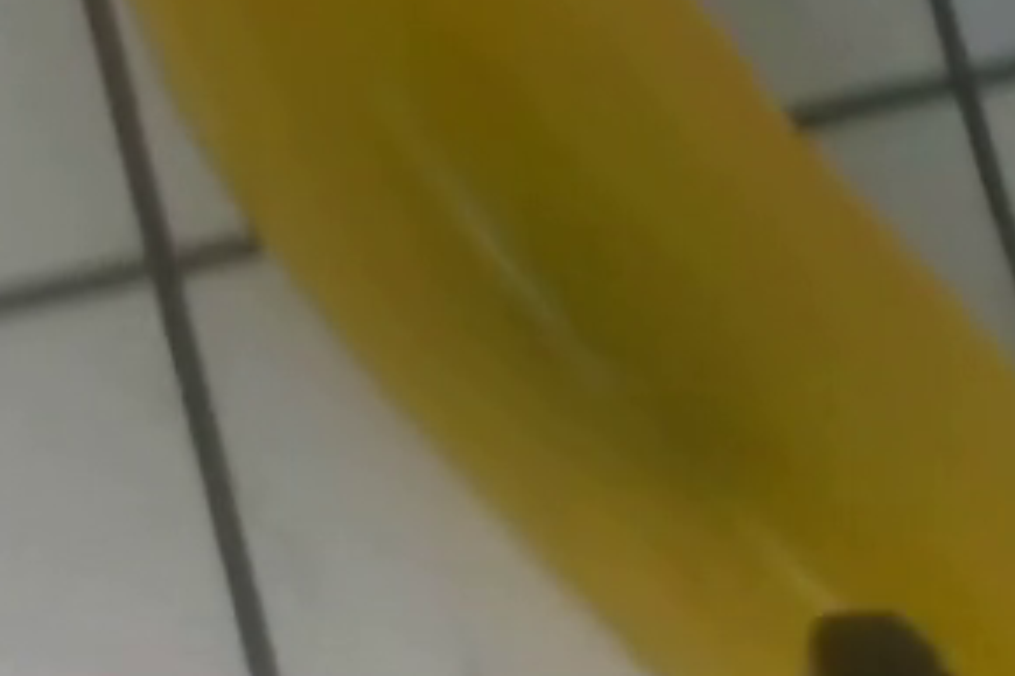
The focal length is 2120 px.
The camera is 18.8 cm above the counter.
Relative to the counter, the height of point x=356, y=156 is 4.4 cm.
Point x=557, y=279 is 4.6 cm above the counter.
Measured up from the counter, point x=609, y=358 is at 4.5 cm.
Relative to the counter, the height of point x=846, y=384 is 4.4 cm.
